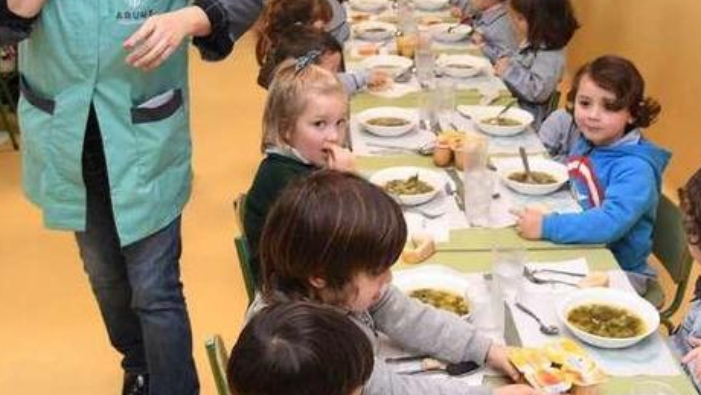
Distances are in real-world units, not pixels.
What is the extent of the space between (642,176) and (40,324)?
2.34m

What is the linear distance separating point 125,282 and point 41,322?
3.98 feet

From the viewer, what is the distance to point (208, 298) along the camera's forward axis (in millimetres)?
3790

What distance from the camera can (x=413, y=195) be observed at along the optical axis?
2.60 metres

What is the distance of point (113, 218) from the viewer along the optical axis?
2.41 m

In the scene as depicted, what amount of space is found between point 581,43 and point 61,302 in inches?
144

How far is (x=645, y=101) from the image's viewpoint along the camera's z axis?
9.71 feet

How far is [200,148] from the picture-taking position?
5.43 meters

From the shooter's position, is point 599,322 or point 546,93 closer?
point 599,322

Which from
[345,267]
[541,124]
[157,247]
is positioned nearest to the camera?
[345,267]

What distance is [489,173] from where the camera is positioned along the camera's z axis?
2.65 m

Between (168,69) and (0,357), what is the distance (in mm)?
1709

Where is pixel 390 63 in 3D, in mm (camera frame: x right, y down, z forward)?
(170, -567, 3926)

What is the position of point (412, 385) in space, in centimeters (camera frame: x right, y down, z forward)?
(12, 35, 180)

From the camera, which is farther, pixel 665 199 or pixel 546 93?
pixel 546 93

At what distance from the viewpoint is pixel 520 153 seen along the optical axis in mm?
2927

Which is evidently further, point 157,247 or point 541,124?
point 541,124

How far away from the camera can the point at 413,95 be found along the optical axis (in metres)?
3.66

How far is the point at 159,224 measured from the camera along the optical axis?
2.36 metres

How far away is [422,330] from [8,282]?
262 cm

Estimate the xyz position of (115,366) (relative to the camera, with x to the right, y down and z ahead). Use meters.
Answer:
(-0.85, 0.60, 3.39)

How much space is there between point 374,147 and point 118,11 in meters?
1.19

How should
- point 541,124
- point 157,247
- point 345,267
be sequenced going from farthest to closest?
point 541,124 > point 157,247 > point 345,267
